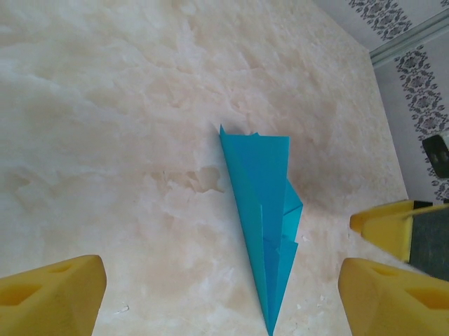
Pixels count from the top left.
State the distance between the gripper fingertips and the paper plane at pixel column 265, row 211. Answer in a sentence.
The gap from the gripper tips to the paper plane at pixel column 265, row 211 is around 0.157 meters.

